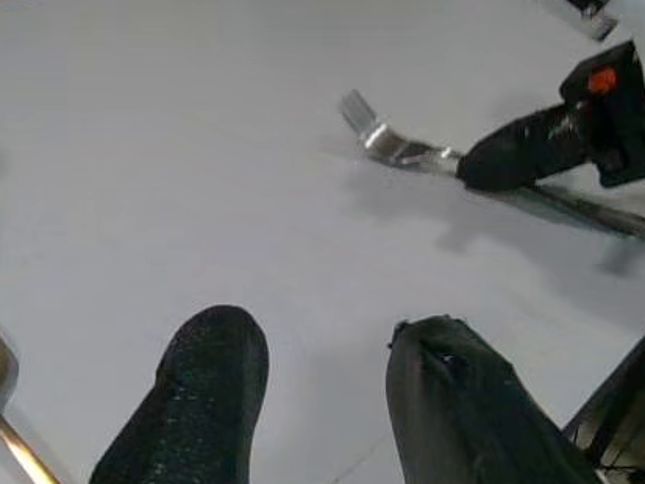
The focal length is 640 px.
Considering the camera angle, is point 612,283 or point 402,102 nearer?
point 612,283

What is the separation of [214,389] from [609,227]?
32.5 centimetres

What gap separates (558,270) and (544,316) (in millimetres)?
37

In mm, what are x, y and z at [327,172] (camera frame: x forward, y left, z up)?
(383, -2, 40)

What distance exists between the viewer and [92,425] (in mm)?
223

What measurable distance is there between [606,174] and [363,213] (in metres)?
0.121

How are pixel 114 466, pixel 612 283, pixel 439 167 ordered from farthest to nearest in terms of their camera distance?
1. pixel 439 167
2. pixel 612 283
3. pixel 114 466

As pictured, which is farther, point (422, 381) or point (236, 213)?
point (236, 213)

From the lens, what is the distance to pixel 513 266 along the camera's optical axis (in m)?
0.321

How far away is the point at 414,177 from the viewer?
384 millimetres

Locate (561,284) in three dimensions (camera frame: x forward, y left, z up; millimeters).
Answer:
(310, -111, -21)

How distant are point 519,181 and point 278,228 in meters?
0.134

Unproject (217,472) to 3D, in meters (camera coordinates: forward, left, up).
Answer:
(0.061, 0.010, -0.022)

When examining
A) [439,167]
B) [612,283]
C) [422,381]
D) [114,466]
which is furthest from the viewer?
[439,167]

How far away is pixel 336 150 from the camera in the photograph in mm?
405

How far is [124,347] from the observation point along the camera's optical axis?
25.5 cm

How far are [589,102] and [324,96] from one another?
203 millimetres

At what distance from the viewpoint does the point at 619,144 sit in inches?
12.53

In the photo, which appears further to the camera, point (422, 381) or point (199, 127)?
point (199, 127)

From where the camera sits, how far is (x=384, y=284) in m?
0.302

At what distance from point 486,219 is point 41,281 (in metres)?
0.228

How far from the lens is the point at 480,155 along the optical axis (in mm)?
370

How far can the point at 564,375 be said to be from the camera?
26.3 cm
